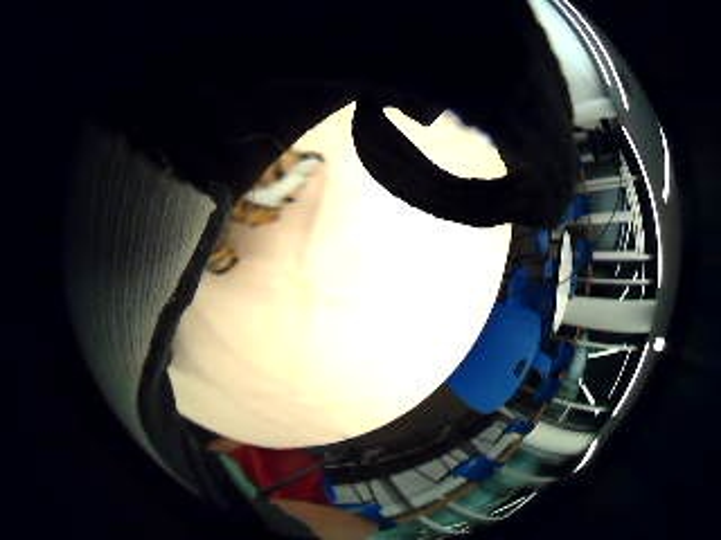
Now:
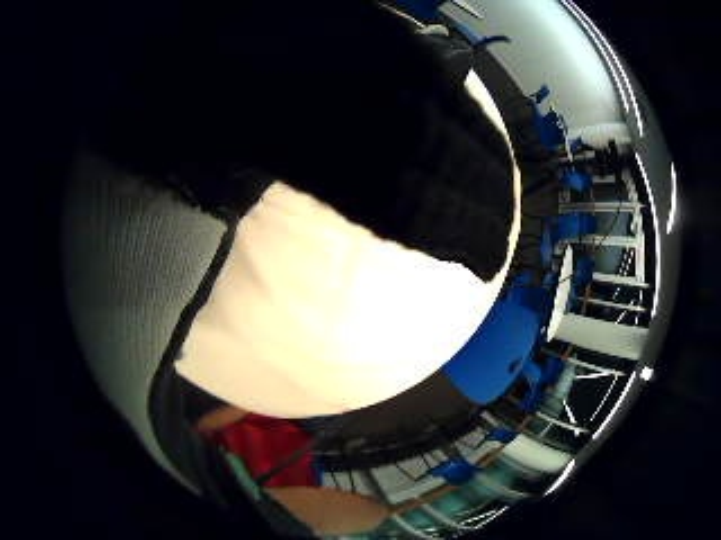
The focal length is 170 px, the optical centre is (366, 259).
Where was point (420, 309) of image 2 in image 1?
[404, 334]
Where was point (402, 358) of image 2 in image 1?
[393, 386]
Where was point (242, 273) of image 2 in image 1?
[201, 328]
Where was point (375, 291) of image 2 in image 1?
[342, 328]
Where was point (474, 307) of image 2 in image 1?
[474, 313]
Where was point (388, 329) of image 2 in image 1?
[369, 363]
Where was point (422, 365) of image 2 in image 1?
[420, 387]
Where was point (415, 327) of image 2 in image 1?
[403, 354]
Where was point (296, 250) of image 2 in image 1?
[242, 301]
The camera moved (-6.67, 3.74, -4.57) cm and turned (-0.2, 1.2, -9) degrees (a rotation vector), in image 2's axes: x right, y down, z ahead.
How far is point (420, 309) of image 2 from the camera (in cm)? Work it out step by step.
Same point in image 1: (404, 334)
Lens distortion: small
Without the rotation = (404, 334) rotated by (0.2, -1.2, 9) degrees = (388, 338)
Disparity in x = 388 − 420 = -32 px
Pixels from centre = 388 − 366 = 22 px
Depth = (focal length × move right − pixels from centre × move ahead) / disparity = (170 × (-6.67) − 22 × (-4.57)) / (-32) = (-1133.9 − (-100.54)) / (-32) = -1033.36 / (-32) = 32.3 cm
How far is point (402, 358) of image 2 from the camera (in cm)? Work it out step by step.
Same point in image 1: (393, 386)
Lens distortion: too large to triangulate
Depth ≈ 31.8 cm
